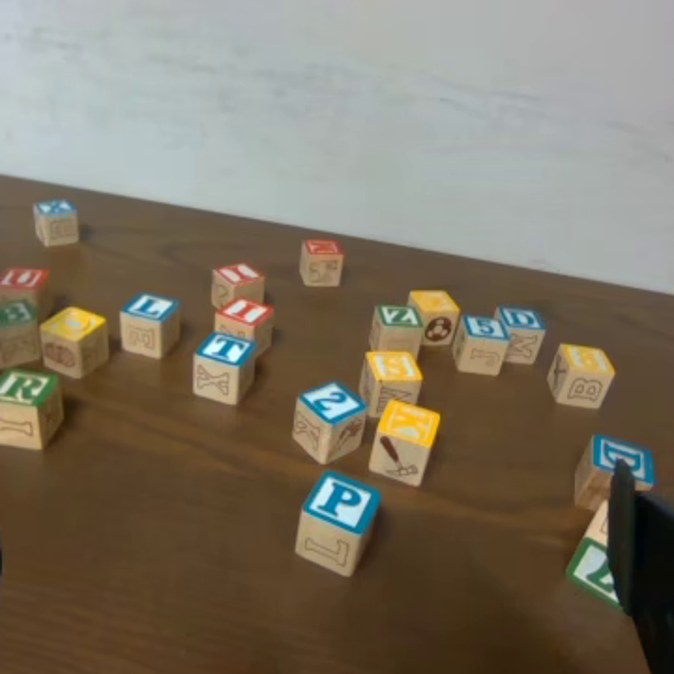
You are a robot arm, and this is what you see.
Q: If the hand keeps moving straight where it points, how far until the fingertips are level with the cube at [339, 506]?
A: 14.7 cm
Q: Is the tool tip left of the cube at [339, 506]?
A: yes
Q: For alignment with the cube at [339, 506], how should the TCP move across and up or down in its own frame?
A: 1.7 cm right, then 11.5 cm down
